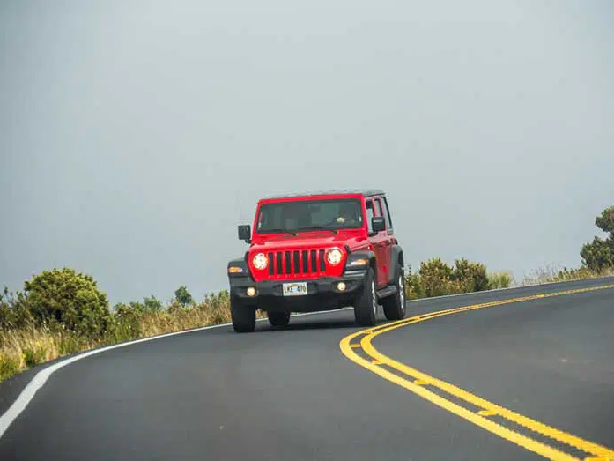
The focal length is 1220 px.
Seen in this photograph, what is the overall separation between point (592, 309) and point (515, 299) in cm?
577

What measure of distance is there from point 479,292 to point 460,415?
24.6 metres

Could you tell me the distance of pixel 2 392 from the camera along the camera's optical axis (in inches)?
494

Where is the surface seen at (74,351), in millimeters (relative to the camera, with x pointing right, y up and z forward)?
(-3712, -1927, 19542)

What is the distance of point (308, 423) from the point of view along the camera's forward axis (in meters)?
9.41

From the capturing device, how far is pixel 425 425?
360 inches

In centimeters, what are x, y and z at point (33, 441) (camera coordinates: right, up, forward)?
(-205, -157, 915)

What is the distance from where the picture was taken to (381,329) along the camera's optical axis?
63.4ft

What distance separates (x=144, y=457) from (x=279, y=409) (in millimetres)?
2277

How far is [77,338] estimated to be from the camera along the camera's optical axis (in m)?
21.6

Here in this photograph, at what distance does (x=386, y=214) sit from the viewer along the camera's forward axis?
2235 cm

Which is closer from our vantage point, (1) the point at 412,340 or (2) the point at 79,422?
(2) the point at 79,422

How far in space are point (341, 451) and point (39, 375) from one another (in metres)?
7.04

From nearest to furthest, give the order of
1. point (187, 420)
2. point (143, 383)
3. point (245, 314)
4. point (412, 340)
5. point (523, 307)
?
point (187, 420)
point (143, 383)
point (412, 340)
point (245, 314)
point (523, 307)

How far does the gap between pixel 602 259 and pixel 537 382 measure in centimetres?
4400

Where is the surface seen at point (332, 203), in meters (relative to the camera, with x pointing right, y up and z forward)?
(0.44, 0.47, 21.08)

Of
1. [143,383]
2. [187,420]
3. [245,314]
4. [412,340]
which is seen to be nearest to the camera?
[187,420]

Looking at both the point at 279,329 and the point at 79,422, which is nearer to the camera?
the point at 79,422

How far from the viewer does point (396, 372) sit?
12751mm

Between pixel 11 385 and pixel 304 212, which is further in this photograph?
pixel 304 212

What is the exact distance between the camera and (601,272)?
1627 inches

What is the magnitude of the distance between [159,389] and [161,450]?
12.5ft

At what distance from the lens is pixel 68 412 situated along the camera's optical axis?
10692 mm
